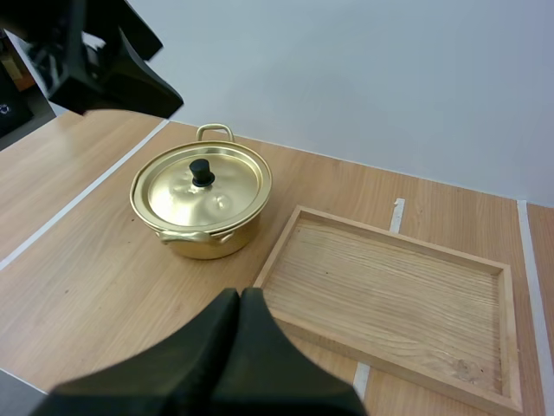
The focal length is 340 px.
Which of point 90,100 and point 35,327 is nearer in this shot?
point 90,100

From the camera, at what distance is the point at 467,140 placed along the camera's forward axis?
45.8 centimetres

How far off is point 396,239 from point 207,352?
37.9 centimetres

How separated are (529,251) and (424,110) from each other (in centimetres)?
22.5

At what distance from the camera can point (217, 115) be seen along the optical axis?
59.8 centimetres

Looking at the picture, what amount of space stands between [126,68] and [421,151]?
1.355 ft

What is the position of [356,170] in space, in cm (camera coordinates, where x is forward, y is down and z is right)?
(54.1, -6.5, 12.3)

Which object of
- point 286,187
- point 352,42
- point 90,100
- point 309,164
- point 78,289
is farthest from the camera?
point 309,164

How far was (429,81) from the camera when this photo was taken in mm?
424

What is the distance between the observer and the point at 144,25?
0.894 ft

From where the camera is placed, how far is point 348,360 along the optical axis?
0.334 metres

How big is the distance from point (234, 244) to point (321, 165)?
222mm

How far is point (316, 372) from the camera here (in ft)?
0.205

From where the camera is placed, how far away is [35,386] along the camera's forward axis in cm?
32.2

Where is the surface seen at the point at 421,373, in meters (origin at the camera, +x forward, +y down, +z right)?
(0.304, 0.148, 0.129)

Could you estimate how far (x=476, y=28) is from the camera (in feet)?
1.206

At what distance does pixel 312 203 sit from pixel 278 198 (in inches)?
2.01

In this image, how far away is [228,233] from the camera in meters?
0.370

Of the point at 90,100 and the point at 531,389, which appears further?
the point at 531,389

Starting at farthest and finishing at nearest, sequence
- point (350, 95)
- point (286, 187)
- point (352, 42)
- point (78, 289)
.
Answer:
1. point (286, 187)
2. point (350, 95)
3. point (352, 42)
4. point (78, 289)

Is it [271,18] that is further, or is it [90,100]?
[271,18]

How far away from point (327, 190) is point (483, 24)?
0.888 ft

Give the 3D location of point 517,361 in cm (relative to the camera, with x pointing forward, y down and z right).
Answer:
(30.8, 14.0, 21.9)
